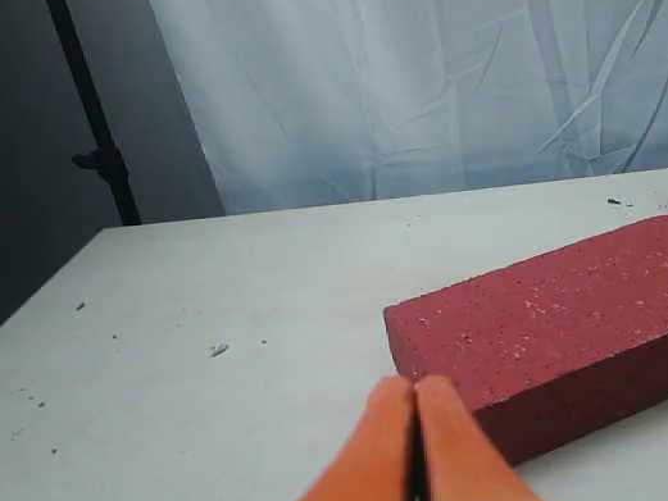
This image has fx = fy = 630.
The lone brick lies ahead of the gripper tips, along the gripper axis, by 0.234 metres.
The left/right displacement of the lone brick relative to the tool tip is 0.112 metres to the right.
